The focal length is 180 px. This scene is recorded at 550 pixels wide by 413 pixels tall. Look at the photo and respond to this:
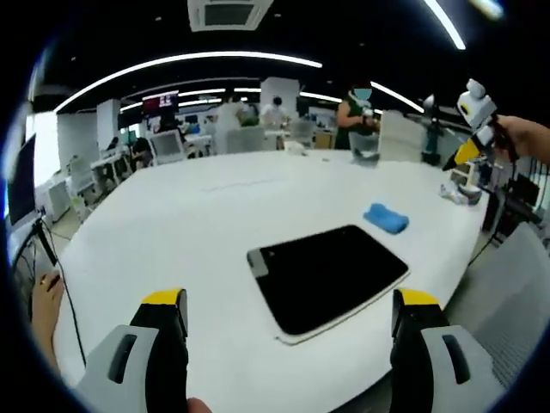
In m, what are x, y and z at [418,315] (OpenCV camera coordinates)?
(0.067, 0.053, 0.062)

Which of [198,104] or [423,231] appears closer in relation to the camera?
[423,231]

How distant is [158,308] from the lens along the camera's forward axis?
71mm

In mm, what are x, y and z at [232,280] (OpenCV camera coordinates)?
(-71, 96, 229)

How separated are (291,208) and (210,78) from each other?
569.8 cm

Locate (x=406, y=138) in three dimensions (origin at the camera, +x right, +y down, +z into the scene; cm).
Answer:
(98.9, -58.7, 116.5)

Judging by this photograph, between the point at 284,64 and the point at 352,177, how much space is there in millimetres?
5368

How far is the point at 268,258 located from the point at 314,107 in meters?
5.92

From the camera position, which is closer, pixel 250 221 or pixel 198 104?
pixel 250 221

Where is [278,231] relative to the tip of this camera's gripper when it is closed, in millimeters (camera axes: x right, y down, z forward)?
(-10, -10, 217)

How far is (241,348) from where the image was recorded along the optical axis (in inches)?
5.67

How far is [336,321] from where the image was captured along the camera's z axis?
0.17m

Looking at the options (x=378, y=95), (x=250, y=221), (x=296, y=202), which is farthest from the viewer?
(x=378, y=95)

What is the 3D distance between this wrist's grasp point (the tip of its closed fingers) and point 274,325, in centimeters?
8.7

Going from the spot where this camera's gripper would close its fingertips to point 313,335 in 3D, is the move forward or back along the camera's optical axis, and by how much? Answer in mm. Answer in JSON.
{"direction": "forward", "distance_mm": 34}

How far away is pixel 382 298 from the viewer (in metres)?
0.20

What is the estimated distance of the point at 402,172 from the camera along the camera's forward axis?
2.876 feet

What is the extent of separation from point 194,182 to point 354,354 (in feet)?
2.13

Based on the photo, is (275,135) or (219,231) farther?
(275,135)

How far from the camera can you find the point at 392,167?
38.73 inches

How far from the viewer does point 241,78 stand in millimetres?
4474

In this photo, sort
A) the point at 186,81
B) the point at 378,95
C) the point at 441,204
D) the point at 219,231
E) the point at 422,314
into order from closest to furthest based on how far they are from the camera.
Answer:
1. the point at 422,314
2. the point at 219,231
3. the point at 441,204
4. the point at 186,81
5. the point at 378,95

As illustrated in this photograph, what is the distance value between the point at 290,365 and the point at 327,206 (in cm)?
37.0

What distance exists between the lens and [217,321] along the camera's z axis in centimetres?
17.0

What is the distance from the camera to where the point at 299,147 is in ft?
3.58

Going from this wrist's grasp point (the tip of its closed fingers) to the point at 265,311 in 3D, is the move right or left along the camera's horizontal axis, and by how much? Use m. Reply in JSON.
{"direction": "left", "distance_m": 0.020}

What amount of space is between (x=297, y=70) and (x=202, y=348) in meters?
6.13
